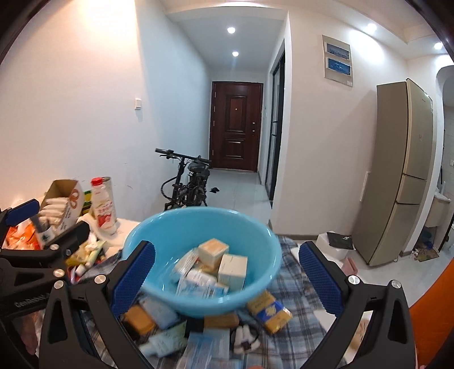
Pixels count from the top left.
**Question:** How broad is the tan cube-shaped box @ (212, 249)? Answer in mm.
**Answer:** 57 millimetres.

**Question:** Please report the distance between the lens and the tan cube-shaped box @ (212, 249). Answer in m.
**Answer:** 0.367 metres.

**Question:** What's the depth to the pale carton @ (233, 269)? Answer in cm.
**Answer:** 32.5 centimetres.

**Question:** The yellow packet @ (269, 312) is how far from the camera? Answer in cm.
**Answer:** 26.3 centimetres.

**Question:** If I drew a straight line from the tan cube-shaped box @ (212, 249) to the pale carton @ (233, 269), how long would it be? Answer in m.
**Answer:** 0.066 metres.

